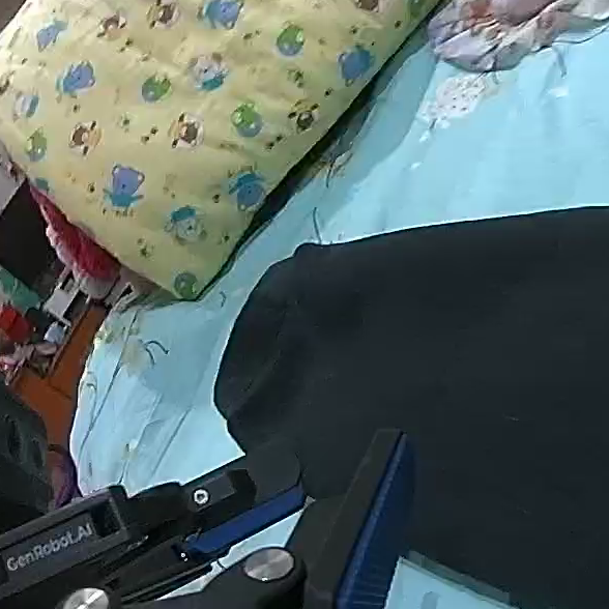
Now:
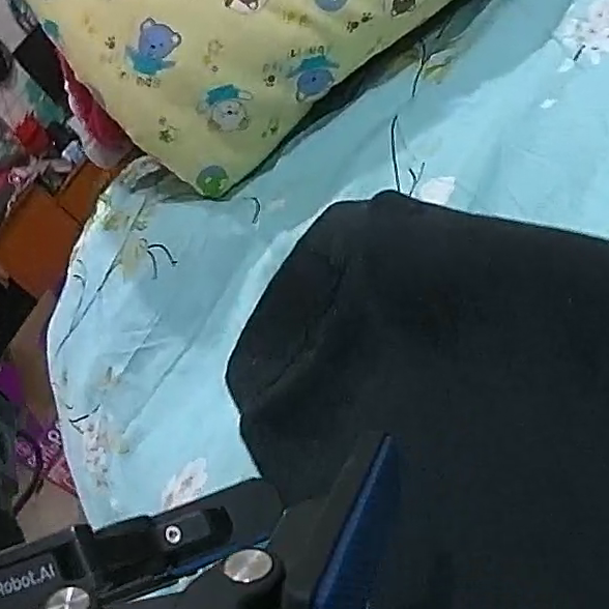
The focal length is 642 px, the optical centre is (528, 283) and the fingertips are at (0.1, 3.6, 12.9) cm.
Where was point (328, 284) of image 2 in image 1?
[276, 317]
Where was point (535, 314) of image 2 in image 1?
[404, 287]
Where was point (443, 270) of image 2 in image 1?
[346, 282]
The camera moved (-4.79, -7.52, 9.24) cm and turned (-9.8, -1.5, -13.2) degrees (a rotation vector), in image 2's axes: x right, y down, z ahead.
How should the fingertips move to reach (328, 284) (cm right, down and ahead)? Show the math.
In image 1: (276, 317)
Lens distortion: noticeable, but triangulation still works here
Without the rotation = (276, 317) rotated by (9.8, 1.5, 13.2) degrees = (303, 151)
Shift in y = 151 − 284 = -133 px
Pixels from centre = 151 − 283 = -132 px
Depth = (focal length × move down − pixels from centre × move ahead) / shift = (642 × (-7.52) − (-132) × 9.24) / (-133) = (-4827.84 − (-1219.68)) / (-133) = -3608.16 / (-133) = 27.1 cm
Right of the camera ≈ -8.7 cm
Down from the camera ≈ 0.0 cm
From the fingertips = (right, down, depth) − fingertips = (-8.7, 0.0, 27.1) − (0.1, 3.6, 12.9) = (-8.8, -3.6, 14.2) cm
If I closed now, would that point be between the fingertips? no
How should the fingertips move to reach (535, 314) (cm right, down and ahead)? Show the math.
In image 1: (404, 287)
Lens distortion: small
Without the rotation = (404, 287) rotated by (9.8, 1.5, 13.2) degrees = (434, 150)
Shift in y = 150 − 314 = -164 px
Pixels from centre = 150 − 283 = -133 px
Depth = (focal length × move down − pixels from centre × move ahead) / shift = (642 × (-7.52) − (-133) × 9.24) / (-164) = (-4827.84 − (-1228.92)) / (-164) = -3598.92 / (-164) = 21.9 cm
Right of the camera = (x − centre x) × depth / focal length = (535 − 528) × 21.9 / 642 = 0.2 cm
Down from the camera = (y − centre y) × depth / focal length = (314 − 283) × 21.9 / 642 = 1.1 cm
From the fingertips = (right, down, depth) − fingertips = (0.2, 1.1, 21.9) − (0.1, 3.6, 12.9) = (0.1, -2.5, 9.0) cm
If I closed now, would that point be between the fingertips? no
